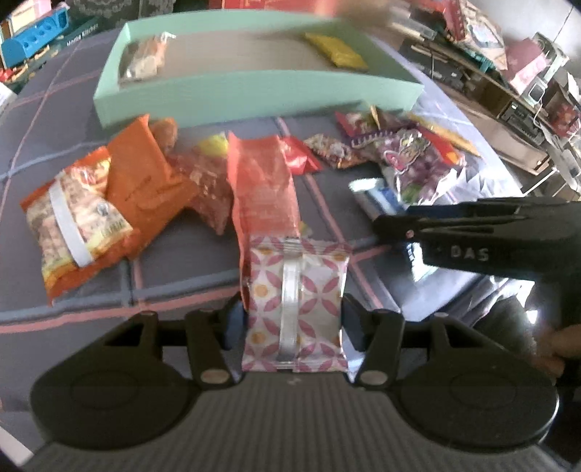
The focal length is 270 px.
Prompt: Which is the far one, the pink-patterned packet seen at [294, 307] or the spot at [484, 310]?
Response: The farther one is the spot at [484, 310].

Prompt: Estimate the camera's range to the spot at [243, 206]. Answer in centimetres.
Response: Depth: 16.5 centimetres.

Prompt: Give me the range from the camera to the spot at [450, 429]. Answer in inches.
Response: 1.4 inches.

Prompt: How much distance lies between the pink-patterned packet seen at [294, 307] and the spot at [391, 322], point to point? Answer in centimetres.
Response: ~5.2 centimetres

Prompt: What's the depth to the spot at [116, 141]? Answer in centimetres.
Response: 18.0 centimetres from the camera.

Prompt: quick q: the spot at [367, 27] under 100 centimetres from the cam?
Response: Yes.

